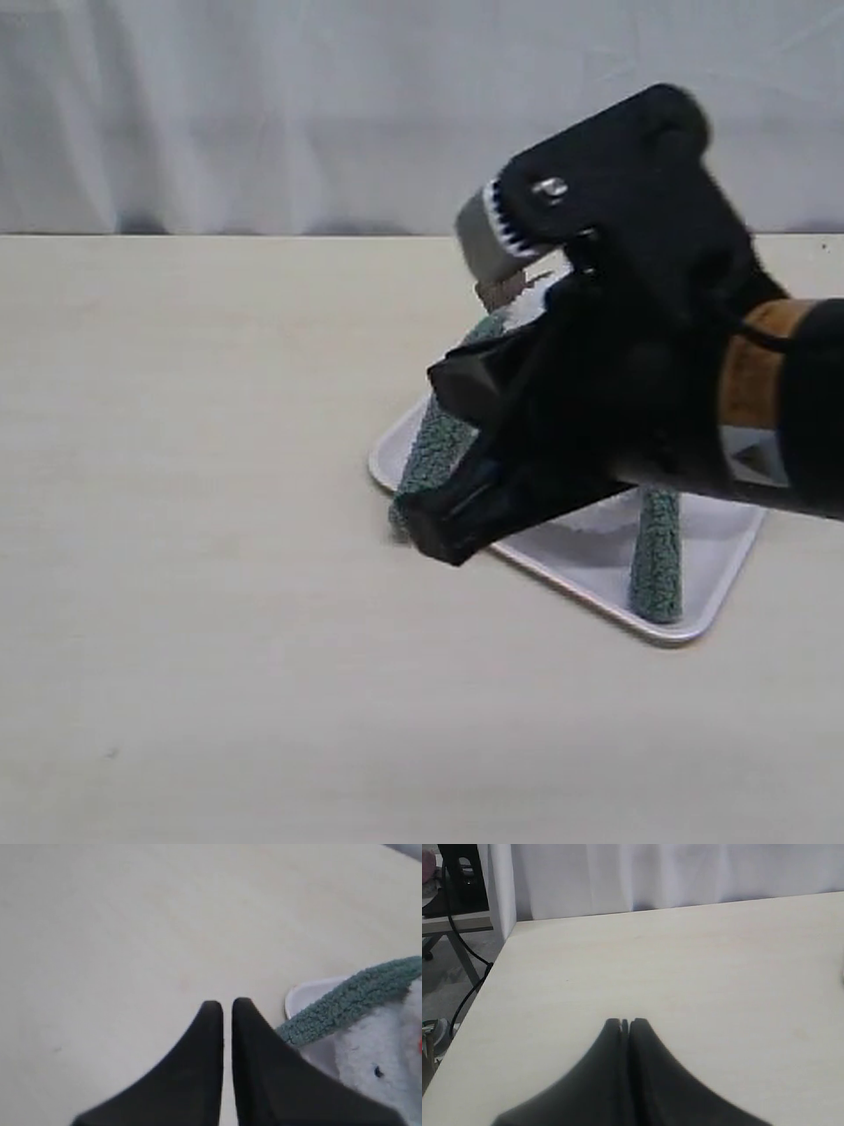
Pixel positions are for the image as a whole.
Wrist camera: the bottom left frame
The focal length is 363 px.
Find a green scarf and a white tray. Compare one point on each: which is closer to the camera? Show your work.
Green scarf: at (354, 998), depth ~ 30.4 cm
White tray: at (306, 994), depth ~ 41.3 cm
Comparison: 30.4 < 41.3
Answer: green scarf
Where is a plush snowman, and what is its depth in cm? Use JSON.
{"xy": [387, 1070], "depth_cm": 26.7}
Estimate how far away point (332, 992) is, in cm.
32.5
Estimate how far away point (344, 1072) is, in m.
0.30
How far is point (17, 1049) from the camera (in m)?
0.37
